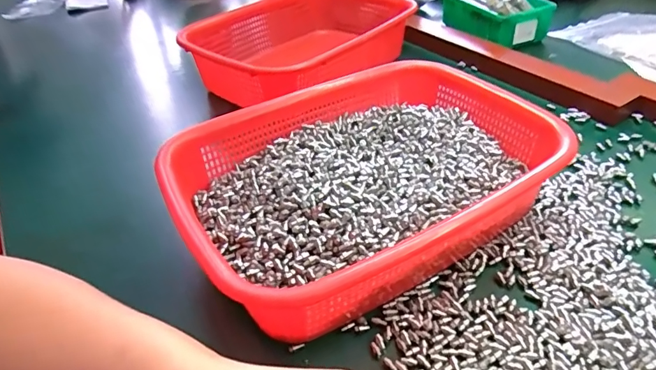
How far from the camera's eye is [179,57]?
1.148 meters

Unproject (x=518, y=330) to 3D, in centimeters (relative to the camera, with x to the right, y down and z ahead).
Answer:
(12.1, 9.2, 28.9)

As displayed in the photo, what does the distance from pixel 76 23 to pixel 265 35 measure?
19.23 inches

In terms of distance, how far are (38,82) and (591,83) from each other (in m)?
1.261

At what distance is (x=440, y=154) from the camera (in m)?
0.374

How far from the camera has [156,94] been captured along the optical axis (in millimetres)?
1262

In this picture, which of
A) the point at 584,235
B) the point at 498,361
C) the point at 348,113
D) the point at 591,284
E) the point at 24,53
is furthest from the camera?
the point at 24,53

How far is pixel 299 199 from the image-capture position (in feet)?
1.097

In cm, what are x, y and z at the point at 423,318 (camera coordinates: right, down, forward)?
(6.3, 8.7, 30.0)

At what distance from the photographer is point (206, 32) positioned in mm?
576

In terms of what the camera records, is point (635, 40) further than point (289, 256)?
Yes

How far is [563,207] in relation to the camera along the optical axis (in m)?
0.375

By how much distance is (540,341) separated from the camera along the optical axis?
28.2 centimetres

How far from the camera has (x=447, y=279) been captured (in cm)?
32.5

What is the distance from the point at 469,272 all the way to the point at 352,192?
0.338ft

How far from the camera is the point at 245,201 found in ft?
1.149

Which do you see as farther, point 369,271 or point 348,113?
point 348,113

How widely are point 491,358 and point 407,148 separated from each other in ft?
0.593

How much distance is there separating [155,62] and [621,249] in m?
1.067

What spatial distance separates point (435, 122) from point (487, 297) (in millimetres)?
166

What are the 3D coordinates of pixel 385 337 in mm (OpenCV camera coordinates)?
(37, 97, 293)

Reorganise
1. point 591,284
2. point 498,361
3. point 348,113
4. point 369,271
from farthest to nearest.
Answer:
point 348,113 → point 591,284 → point 498,361 → point 369,271
